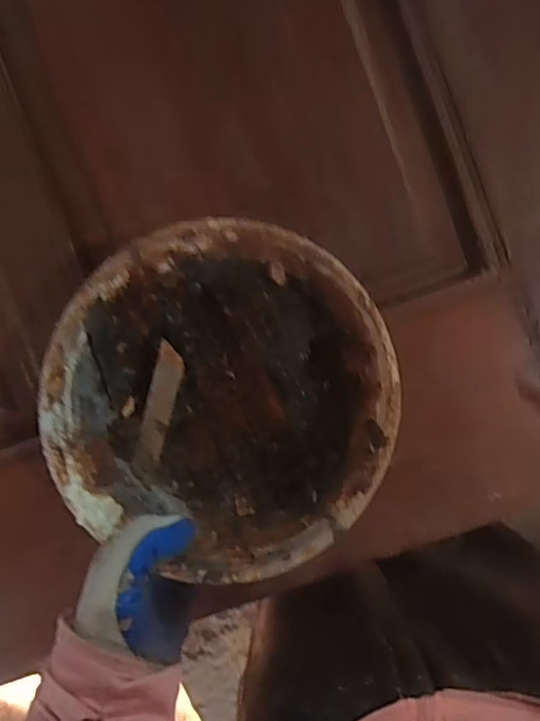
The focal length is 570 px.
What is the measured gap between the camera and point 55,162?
0.42 meters

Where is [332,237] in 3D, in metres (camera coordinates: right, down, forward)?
(0.044, -0.087, 0.404)

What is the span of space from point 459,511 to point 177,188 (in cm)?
30.7

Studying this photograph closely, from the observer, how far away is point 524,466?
15.73 inches

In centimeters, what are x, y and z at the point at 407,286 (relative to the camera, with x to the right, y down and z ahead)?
(9.7, -5.3, 40.5)

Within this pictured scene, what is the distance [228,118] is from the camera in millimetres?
401

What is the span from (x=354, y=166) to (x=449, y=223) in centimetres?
7.9

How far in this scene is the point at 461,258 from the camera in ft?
1.34

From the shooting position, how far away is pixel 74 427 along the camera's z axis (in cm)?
36.7

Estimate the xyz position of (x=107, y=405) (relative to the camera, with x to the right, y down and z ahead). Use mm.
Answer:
(-112, 31, 394)

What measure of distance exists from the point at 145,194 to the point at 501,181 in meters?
0.25

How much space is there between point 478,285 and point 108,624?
0.32 meters

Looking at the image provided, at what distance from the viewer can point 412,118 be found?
0.41m

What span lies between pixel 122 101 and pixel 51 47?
70mm

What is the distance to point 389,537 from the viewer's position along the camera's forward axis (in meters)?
0.41

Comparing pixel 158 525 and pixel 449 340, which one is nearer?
pixel 158 525

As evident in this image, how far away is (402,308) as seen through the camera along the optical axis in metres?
0.41

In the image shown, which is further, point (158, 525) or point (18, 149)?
point (18, 149)

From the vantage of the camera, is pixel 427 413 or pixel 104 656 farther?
pixel 427 413

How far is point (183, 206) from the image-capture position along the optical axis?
415 millimetres

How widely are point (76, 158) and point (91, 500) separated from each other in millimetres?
247
